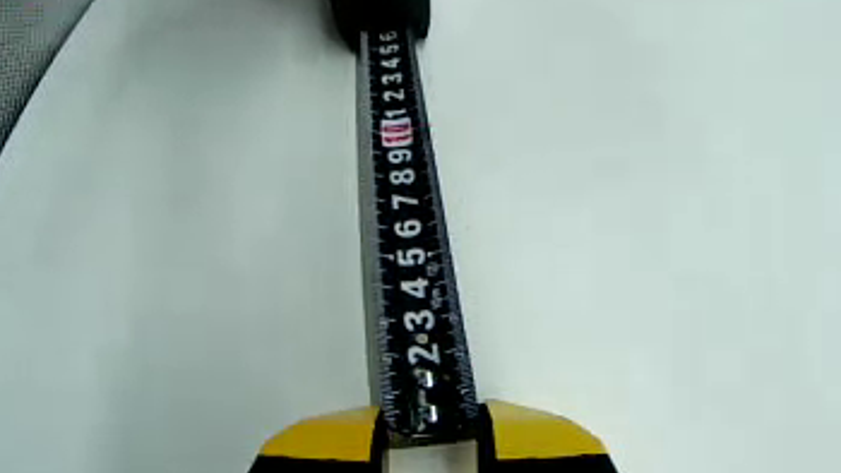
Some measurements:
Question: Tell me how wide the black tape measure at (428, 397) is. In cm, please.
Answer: My estimate is 2.3 cm.

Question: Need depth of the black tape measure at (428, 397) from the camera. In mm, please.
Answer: 111 mm or so.

